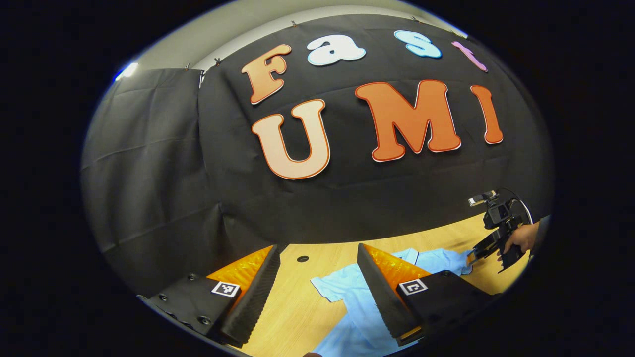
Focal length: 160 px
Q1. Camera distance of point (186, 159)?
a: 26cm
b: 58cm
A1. b

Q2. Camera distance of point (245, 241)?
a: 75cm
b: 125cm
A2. a

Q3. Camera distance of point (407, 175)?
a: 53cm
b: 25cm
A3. a

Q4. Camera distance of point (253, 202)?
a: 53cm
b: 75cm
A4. b

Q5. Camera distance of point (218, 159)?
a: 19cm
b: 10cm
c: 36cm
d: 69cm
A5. d

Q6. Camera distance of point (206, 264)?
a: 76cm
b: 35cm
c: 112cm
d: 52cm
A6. d

